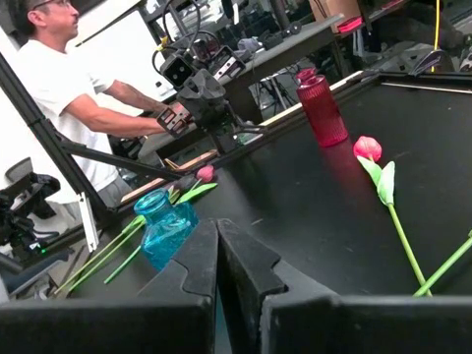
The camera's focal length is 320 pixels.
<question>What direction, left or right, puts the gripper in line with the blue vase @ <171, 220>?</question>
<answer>left</answer>
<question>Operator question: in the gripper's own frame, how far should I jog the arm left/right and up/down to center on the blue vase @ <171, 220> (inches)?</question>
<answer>left by 1.3 inches; down by 5.0 inches</answer>
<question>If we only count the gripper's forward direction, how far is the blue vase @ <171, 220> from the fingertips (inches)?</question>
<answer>9.6 inches</answer>
